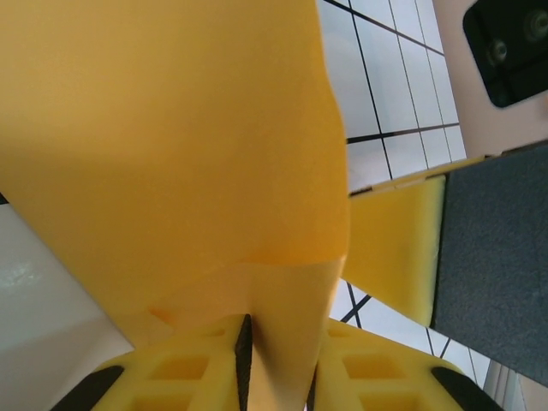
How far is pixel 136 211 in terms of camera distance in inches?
4.28

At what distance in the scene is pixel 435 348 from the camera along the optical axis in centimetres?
29.2

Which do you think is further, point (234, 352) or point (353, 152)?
point (353, 152)

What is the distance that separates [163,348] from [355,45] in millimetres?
259

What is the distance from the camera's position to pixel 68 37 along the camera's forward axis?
0.102m

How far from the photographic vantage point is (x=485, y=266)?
0.076 metres

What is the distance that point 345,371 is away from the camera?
63mm

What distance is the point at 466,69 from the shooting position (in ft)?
1.604

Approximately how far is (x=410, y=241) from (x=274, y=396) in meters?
0.051

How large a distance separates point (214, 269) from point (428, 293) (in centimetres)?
7.3

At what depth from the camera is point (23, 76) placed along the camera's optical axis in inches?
3.59

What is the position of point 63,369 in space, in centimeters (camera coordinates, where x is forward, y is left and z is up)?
(9.0, 5.6, -4.4)

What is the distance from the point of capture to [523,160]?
2.95 inches

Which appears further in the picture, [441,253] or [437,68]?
[437,68]

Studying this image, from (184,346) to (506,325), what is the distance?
73 mm

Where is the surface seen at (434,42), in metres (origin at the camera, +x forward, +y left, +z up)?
(0.450, -0.218, 0.222)

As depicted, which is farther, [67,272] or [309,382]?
[67,272]

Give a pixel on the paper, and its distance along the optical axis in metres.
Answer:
(171, 128), 0.122 metres
